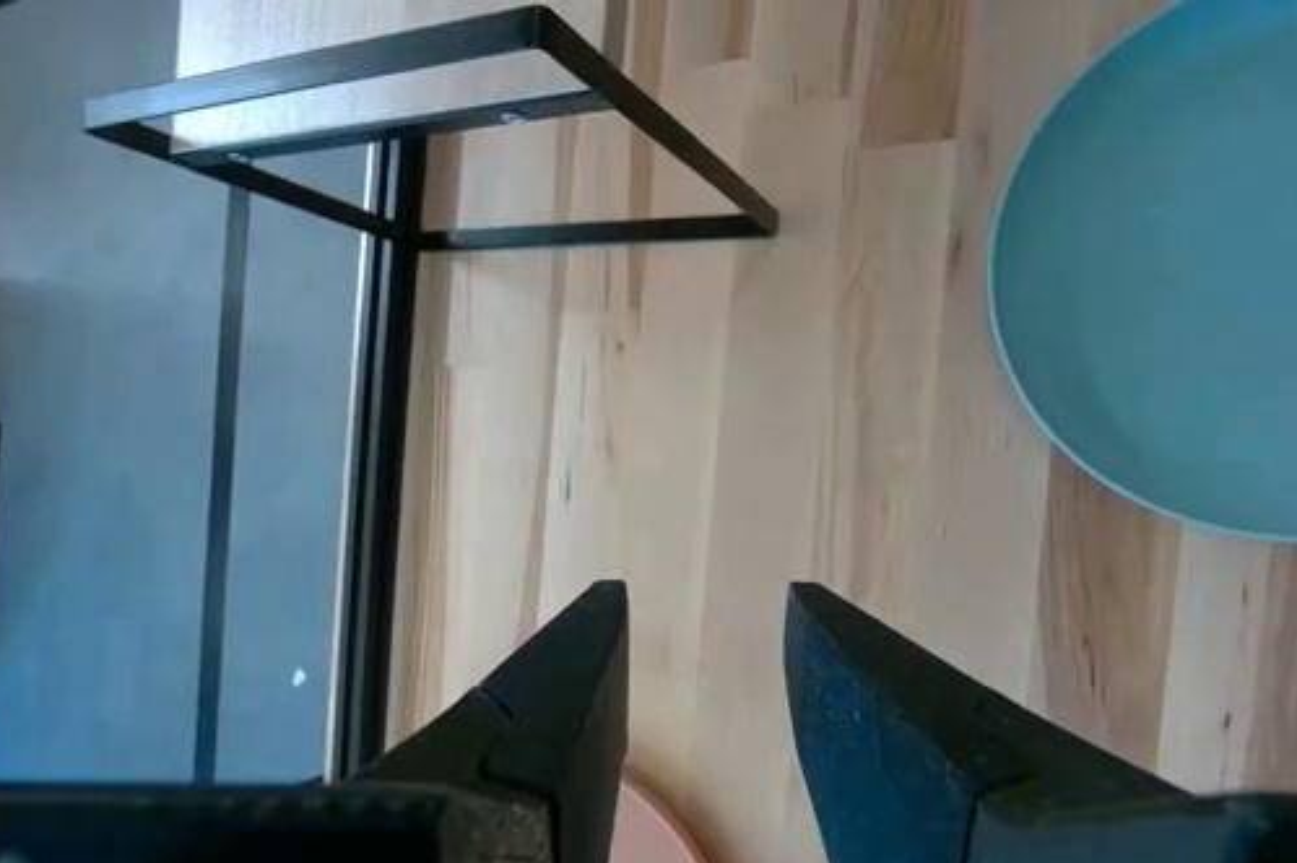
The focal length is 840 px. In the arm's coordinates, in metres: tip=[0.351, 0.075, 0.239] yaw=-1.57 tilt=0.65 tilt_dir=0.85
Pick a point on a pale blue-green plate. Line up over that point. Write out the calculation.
Pale blue-green plate: pixel (1233, 232)
Where the gripper would land: (989, 560)
Error right in the picture ≈ 0.082 m
Error up in the picture ≈ 0.114 m
Picture right, in the arm's axes = (cos(yaw), sin(yaw)) = (cos(-1.57), sin(-1.57)) = (0.001, -1.000)
Picture up, in the arm's axes = (-sin(yaw), cos(yaw)) = (1.000, 0.001)
Move = error right * picture right + error up * picture up = 0.082 * (0.001, -1.000) + 0.114 * (1.000, 0.001) = (0.114, -0.082) m
Goal = tip + move = (0.351, 0.075) + (0.114, -0.082) = (0.465, -0.007) m
Length of the move = sqrt(0.114^2 + (-0.082)^2) = 0.140 m
Already lined up (within 0.02 m)? 0.140 >= 0.02, so no
